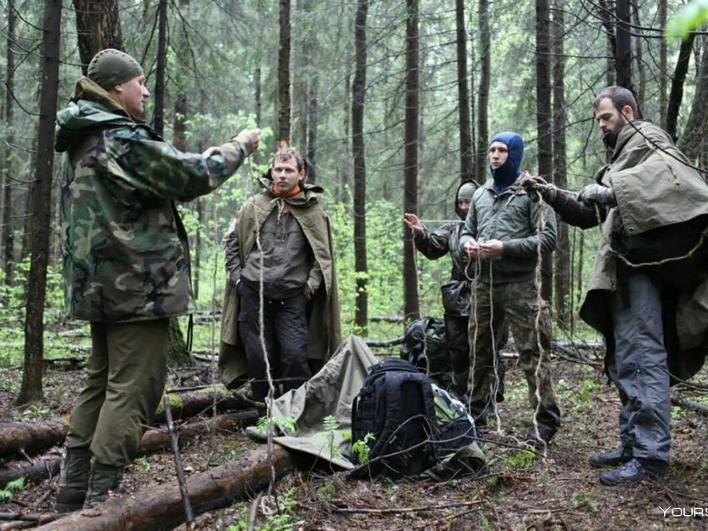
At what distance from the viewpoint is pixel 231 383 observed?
5.59 metres

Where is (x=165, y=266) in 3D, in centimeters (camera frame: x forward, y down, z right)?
(337, 0, -101)

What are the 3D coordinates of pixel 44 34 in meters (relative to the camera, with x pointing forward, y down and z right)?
(5.36, -1.95, -2.60)

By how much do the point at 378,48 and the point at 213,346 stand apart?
50.3 ft

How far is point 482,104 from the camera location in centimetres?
1242

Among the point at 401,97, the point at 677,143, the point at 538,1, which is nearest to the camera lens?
the point at 677,143

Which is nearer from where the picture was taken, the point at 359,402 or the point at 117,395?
the point at 117,395

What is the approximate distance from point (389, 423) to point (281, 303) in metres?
1.67

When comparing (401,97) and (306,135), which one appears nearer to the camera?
(401,97)

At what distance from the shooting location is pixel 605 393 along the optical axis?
6.57 meters

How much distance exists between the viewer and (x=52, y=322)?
1223cm

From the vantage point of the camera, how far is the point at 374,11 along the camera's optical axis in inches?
654

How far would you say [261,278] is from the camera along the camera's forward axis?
335 centimetres

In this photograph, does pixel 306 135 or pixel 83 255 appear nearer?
pixel 83 255

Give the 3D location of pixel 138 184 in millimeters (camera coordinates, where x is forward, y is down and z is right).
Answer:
(3242, -415, -1101)

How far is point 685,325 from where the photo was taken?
3.74m

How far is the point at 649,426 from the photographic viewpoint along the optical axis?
358cm

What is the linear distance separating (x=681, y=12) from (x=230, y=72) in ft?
54.4

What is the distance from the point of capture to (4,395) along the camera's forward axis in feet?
19.6

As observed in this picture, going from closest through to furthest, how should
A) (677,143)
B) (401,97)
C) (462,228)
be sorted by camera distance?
(462,228), (677,143), (401,97)

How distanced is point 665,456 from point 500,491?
3.15 ft

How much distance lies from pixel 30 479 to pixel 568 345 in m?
6.67

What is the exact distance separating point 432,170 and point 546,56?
33.4 ft
